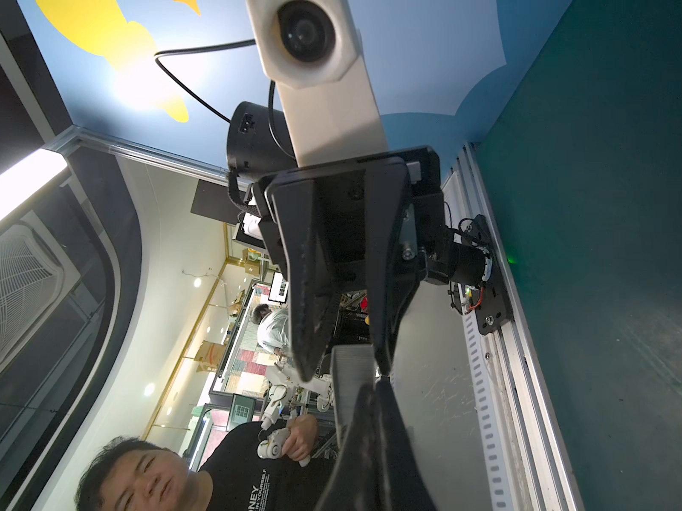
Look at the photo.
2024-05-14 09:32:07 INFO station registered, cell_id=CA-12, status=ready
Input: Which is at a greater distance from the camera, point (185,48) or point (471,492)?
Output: point (185,48)
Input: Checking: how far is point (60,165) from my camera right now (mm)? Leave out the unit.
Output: 715
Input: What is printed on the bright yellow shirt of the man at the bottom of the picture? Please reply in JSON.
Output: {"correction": "The man's shirt is black, not bright yellow", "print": "white lettering"}
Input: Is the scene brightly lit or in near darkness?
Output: Brightly lit, by artificial lights
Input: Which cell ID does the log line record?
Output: CA-12
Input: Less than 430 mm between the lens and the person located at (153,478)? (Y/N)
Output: N
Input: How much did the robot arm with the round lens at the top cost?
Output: The photo can't tell me what that arm cost.
